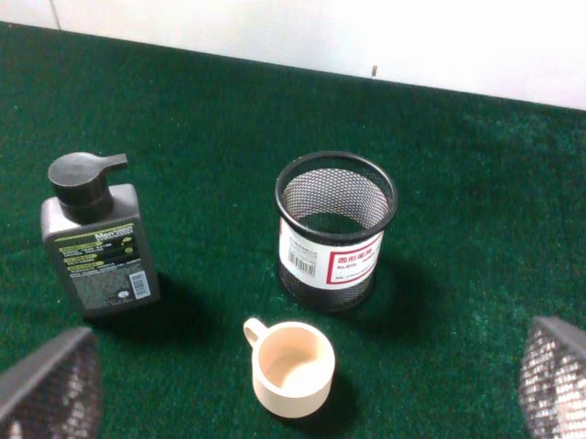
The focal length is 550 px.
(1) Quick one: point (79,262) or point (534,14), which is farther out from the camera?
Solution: point (534,14)
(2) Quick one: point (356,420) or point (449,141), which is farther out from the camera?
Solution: point (449,141)
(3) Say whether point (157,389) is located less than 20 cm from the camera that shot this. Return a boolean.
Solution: false
